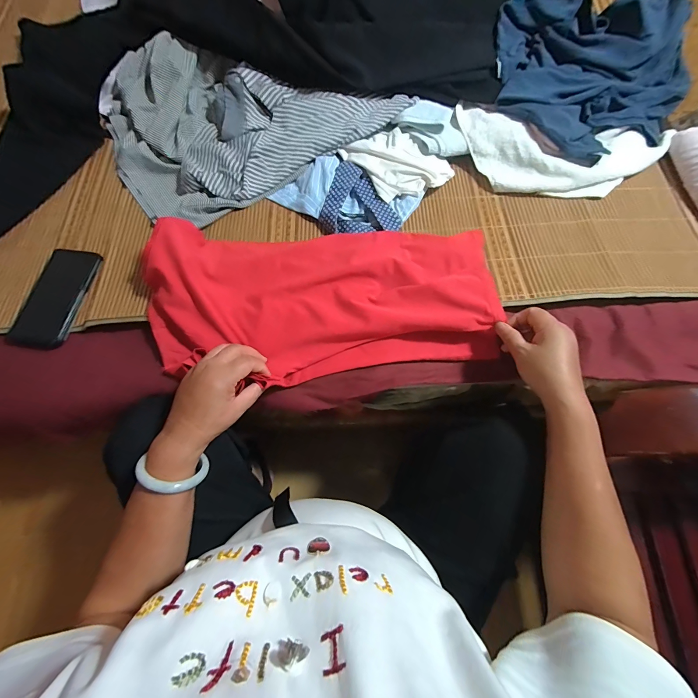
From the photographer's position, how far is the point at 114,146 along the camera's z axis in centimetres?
59.4

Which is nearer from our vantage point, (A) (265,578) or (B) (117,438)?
(A) (265,578)

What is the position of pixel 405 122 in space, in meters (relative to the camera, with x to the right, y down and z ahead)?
(0.099, -0.397, 0.554)

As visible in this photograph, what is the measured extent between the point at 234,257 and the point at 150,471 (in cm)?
31.1

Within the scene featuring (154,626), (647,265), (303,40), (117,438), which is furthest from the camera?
(303,40)

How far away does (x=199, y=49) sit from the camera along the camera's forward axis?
1.946ft

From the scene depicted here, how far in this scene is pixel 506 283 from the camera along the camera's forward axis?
1.574ft

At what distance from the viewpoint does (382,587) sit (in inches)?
9.71

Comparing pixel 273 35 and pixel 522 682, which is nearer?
pixel 522 682

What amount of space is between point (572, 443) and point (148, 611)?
405mm

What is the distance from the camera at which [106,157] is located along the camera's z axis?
0.588 metres

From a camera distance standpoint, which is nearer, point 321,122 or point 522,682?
point 522,682

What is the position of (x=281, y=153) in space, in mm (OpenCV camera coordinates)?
(-117, -340, 548)

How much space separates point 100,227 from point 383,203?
1.595ft

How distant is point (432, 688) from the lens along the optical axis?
0.187 metres

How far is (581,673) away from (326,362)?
37.3cm

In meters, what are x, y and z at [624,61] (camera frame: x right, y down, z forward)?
(0.497, -0.519, 0.570)

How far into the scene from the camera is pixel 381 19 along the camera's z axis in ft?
1.680

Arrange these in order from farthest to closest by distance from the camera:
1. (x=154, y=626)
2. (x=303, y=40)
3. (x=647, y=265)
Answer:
(x=303, y=40) → (x=647, y=265) → (x=154, y=626)

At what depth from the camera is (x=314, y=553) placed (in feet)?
0.915

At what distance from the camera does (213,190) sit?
0.539m

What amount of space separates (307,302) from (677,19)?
84.9cm

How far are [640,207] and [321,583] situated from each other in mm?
717
